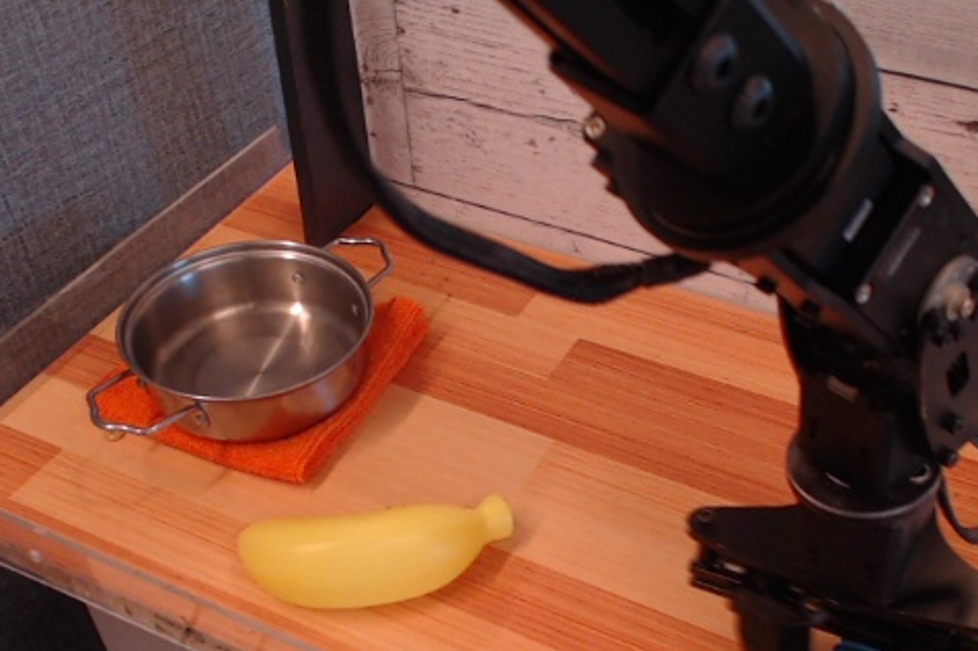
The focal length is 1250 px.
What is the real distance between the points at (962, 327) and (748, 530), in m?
0.115
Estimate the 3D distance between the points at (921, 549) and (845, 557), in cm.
3.2
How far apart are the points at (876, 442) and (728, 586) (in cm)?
10.2
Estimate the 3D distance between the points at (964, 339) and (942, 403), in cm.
1.7
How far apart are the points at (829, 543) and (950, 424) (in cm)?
5.7
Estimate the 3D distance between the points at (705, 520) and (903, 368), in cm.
9.5
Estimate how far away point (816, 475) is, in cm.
32.8
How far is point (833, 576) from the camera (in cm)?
35.4
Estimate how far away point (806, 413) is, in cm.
32.1
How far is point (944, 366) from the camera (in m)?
0.281
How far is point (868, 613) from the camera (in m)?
0.373
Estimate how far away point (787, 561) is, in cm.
36.6
